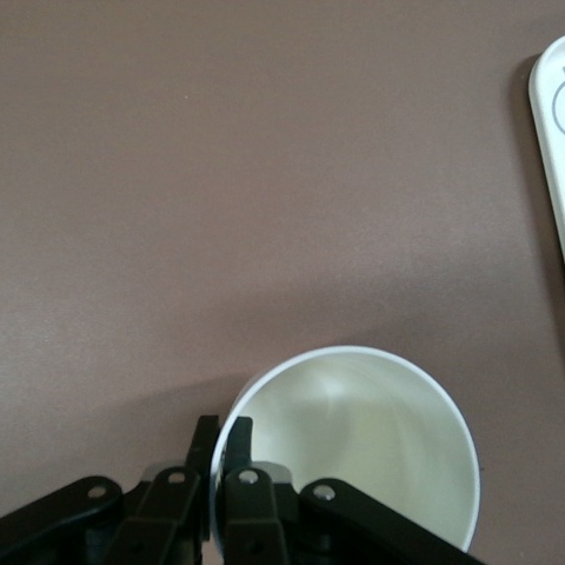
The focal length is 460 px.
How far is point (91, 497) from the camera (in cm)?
10.8
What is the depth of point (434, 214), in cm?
26.0
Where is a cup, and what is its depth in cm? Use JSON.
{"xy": [354, 414], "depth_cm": 20.4}
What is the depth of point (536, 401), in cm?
25.4
